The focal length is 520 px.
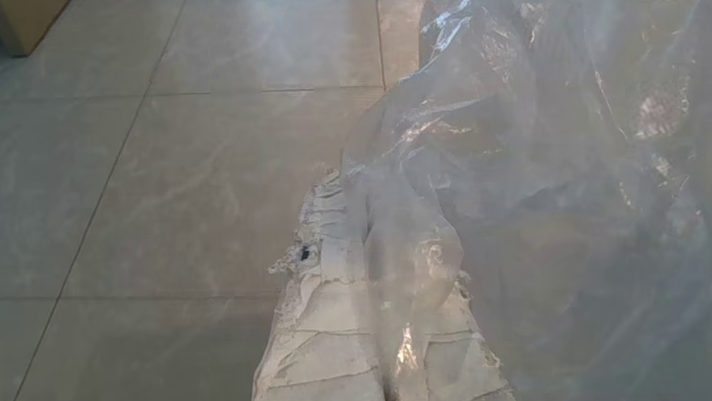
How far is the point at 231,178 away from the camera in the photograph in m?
1.082

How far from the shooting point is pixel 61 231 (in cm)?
98.1

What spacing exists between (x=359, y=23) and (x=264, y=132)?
53.1 cm

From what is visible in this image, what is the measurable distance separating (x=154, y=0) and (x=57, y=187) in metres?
0.843

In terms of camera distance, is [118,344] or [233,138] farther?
[233,138]

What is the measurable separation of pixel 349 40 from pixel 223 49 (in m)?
0.347

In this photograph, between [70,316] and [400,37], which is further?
[400,37]

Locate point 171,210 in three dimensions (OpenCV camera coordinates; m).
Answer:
(-0.368, 0.020, 1.019)

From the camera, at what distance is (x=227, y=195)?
1.047 metres

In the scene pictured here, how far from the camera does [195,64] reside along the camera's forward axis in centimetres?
138.6

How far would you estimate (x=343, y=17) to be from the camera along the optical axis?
1546 mm

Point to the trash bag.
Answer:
(573,129)

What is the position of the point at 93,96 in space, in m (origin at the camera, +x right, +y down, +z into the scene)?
(-0.669, -0.265, 1.297)

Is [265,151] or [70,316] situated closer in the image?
[70,316]

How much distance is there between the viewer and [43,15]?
1507mm

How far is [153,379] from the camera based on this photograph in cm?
77.4

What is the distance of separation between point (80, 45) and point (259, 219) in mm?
902

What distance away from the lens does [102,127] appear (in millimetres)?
1206
